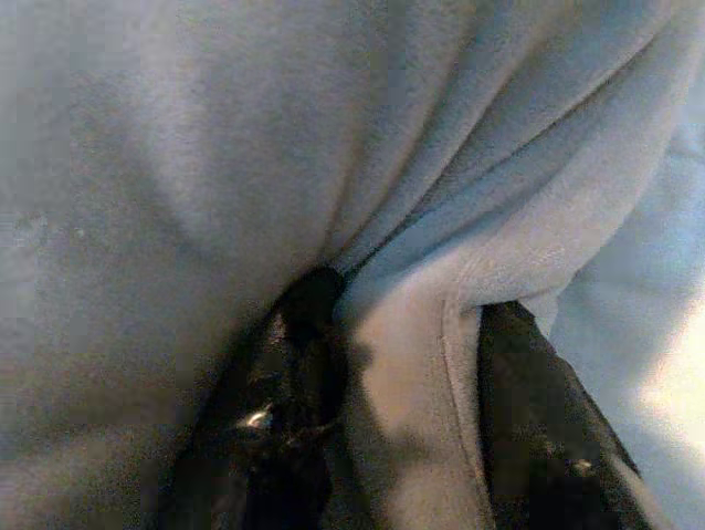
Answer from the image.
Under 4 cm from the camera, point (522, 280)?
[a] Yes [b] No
b
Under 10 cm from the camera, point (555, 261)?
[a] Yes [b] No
a
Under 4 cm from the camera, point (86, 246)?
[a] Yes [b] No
b
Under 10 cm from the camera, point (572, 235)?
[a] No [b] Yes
b
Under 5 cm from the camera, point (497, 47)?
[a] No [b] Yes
a
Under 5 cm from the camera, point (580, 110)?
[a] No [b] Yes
a
